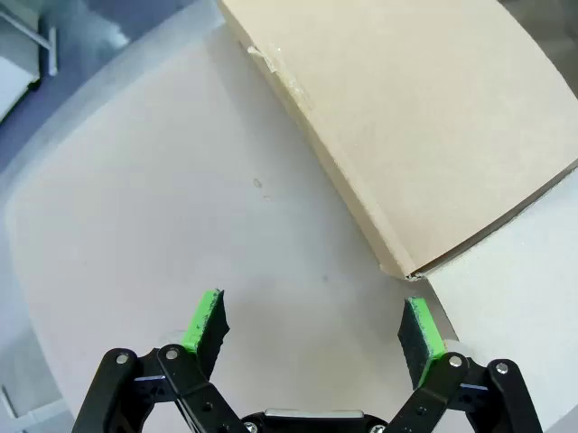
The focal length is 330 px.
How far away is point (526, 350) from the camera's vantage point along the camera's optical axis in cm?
20.9

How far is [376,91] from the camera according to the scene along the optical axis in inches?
6.99

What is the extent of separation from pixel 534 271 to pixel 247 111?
0.915ft

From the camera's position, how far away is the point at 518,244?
0.221m

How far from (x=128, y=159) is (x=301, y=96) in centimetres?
18.9

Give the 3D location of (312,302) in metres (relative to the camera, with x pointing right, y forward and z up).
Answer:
(0.017, 0.243, -0.062)

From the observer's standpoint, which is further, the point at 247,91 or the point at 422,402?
the point at 247,91

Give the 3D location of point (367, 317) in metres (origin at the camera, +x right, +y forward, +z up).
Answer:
(0.059, 0.236, -0.073)

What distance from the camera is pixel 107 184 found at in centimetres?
28.6

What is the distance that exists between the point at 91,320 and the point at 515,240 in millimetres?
391

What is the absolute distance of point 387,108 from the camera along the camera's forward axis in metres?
0.175

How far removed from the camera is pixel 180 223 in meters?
0.268

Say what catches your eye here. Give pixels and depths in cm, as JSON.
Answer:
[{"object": "box", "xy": [424, 118], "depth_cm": 17.0}]

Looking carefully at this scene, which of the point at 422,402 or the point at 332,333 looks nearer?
the point at 422,402

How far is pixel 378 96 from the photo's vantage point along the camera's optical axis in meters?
0.177

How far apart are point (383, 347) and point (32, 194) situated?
408 mm

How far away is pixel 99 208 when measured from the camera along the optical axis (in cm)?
28.4
